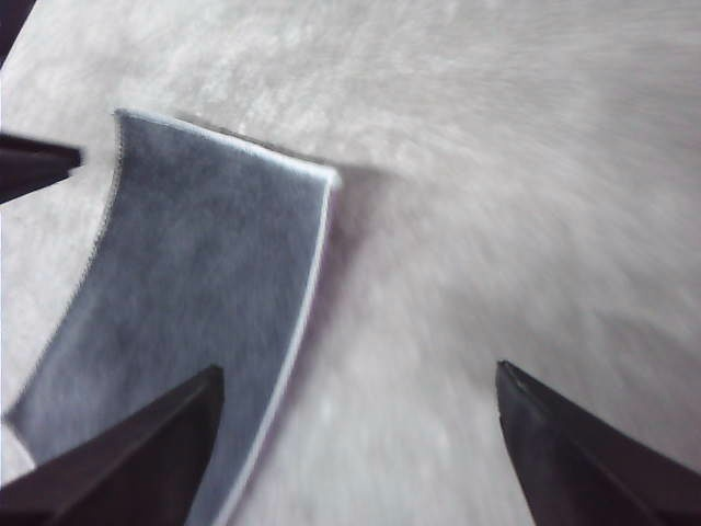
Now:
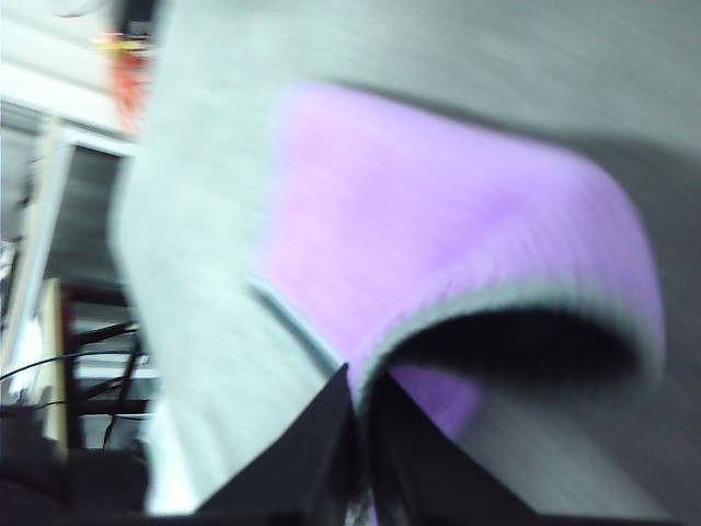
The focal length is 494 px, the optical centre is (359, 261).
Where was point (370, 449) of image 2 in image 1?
on the gripper
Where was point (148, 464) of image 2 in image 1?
out of view
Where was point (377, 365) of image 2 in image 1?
moved
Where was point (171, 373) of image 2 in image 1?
out of view
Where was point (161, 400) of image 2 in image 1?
out of view
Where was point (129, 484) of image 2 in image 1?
out of view
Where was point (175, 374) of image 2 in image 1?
out of view
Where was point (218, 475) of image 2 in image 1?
out of view
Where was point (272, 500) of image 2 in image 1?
on the gripper
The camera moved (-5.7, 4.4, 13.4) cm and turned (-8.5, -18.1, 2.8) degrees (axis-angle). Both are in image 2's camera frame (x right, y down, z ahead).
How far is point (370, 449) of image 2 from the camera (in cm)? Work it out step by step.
In image 1: it moves with the camera, so can't triangulate
Depth ~ 10.5 cm
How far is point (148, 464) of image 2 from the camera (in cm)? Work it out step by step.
In image 1: out of view, so can't triangulate
Depth ~ 39.7 cm
